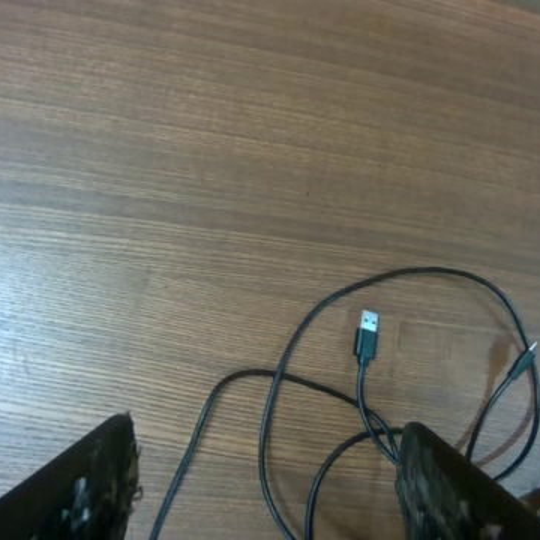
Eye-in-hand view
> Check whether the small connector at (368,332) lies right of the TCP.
yes
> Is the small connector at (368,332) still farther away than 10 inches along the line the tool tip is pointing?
no
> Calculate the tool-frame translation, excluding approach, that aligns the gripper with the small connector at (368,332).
2.4 inches to the right, 3.9 inches down
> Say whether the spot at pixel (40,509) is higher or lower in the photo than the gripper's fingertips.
lower
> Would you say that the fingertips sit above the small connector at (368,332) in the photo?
no
